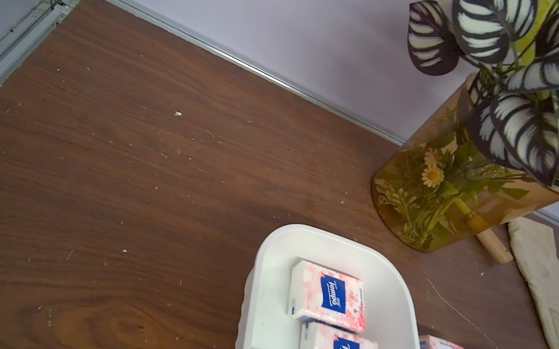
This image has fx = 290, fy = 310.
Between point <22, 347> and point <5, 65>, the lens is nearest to point <22, 347>.
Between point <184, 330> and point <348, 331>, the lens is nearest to point <184, 330>.
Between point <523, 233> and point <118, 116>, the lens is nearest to point <118, 116>.
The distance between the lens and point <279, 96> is 473 mm.
